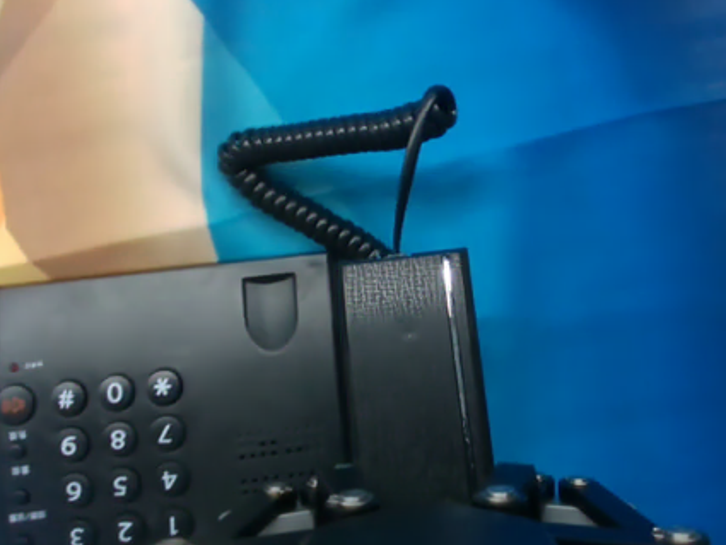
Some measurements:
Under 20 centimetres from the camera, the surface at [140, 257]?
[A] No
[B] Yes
A

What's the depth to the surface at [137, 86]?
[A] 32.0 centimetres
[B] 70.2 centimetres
A

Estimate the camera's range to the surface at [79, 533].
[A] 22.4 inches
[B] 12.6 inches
B

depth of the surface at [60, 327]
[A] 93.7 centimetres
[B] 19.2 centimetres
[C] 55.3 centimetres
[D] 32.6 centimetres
D

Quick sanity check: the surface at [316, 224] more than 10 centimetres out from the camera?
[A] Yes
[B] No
A

